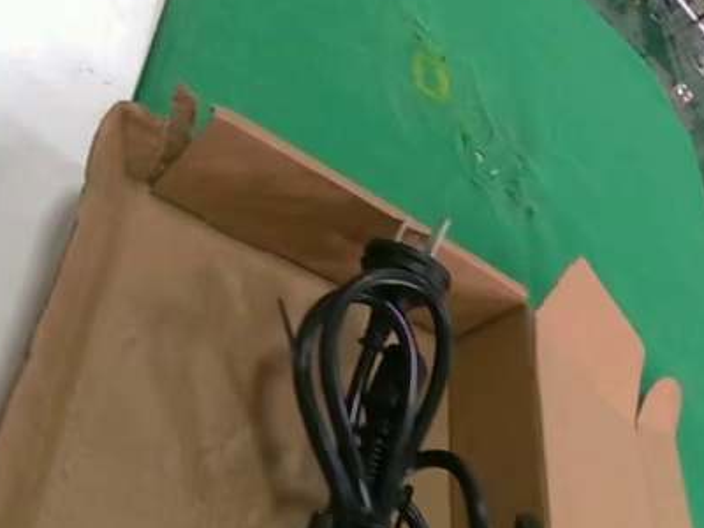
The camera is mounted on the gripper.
Q1. Compare the depth of the spot at pixel [317, 166] and the spot at pixel [486, 412]. Which is farther?
A1. the spot at pixel [486, 412]

Q2. Please report the distance between the lens and the spot at pixel [523, 294].
A2. 32.9 centimetres

Q3. What's the depth of the spot at pixel [37, 286] in this frame?
A3. 24.2 centimetres

